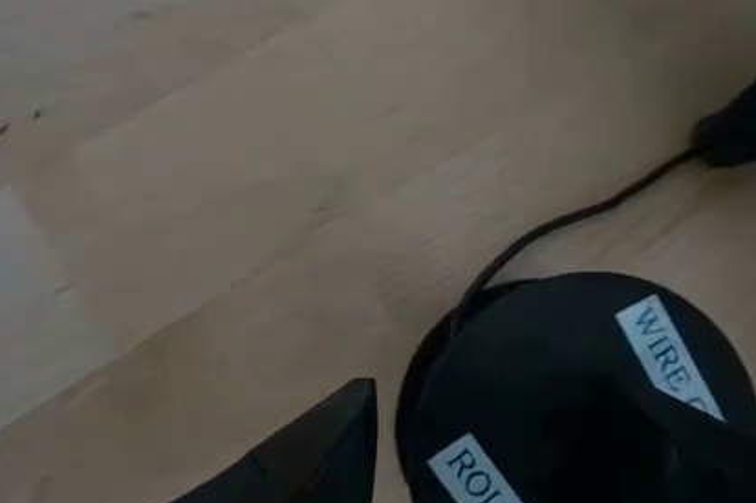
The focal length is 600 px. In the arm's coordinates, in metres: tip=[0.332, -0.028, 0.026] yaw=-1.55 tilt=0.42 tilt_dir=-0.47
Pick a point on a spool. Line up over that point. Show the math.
Spool: at (583, 454)
Where the gripper would land: (494, 408)
Offset right in the picture ~ 0.015 m
Offset up in the picture ~ -0.008 m
Picture right, in the arm's axes = (cos(yaw), sin(yaw)) = (cos(-1.55), sin(-1.55)) = (0.021, -1.000)
Picture up, in the arm's axes = (-sin(yaw), cos(yaw)) = (1.000, 0.021)
Move = offset right * picture right + offset up * picture up = 0.015 * (0.021, -1.000) + (-0.008) * (1.000, 0.021) = (-0.008, -0.015) m
New position = tip + move = (0.332, -0.028) + (-0.008, -0.015) = (0.324, -0.043) m
Length of the move = sqrt((-0.008)**2 + (-0.015)**2) = 0.017 m
Lined up already (within 0.02 m)? 0.017 < 0.02, so yes
